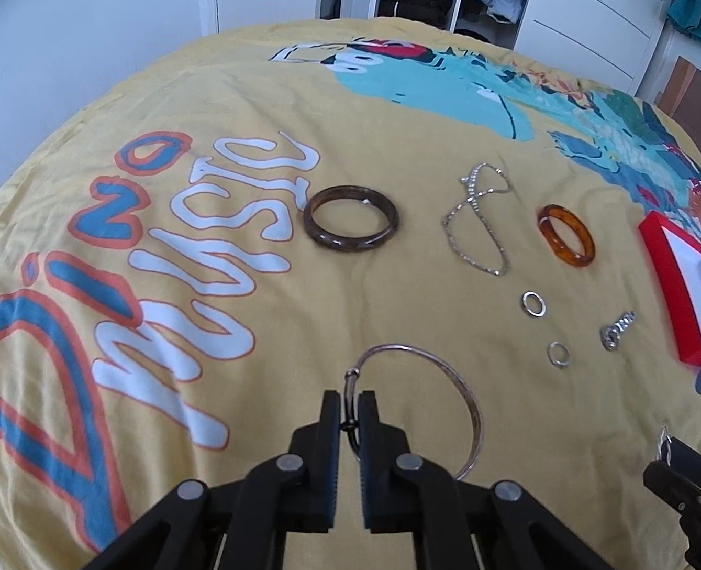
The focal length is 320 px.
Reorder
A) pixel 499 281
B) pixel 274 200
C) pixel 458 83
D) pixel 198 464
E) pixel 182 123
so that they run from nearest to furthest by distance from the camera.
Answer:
1. pixel 198 464
2. pixel 499 281
3. pixel 274 200
4. pixel 182 123
5. pixel 458 83

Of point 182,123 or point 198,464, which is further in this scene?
point 182,123

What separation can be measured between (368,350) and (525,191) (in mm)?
255

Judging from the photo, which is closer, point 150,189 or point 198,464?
point 198,464

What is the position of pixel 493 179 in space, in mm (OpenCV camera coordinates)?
(149, -114, 302)

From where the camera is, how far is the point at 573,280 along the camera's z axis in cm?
24.2

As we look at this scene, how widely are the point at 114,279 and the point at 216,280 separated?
0.081m

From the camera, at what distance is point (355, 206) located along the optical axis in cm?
25.7

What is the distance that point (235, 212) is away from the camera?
23.5 centimetres

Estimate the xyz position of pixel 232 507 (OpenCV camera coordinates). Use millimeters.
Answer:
(-27, 49, 56)

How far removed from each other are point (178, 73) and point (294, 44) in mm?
267

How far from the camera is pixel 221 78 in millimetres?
411

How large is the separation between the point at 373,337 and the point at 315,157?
19.0cm

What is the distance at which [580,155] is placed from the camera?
15.40 inches

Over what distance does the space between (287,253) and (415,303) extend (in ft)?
0.307

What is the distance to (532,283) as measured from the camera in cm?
23.1

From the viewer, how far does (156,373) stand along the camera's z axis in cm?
15.0

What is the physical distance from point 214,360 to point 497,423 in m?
0.167

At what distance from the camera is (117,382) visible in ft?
0.472

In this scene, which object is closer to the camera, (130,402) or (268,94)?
(130,402)

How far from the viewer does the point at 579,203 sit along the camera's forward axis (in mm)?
310

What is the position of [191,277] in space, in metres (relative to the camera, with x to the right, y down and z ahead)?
(-0.103, -0.006, 0.191)

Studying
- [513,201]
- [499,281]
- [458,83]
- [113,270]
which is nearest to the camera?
[113,270]
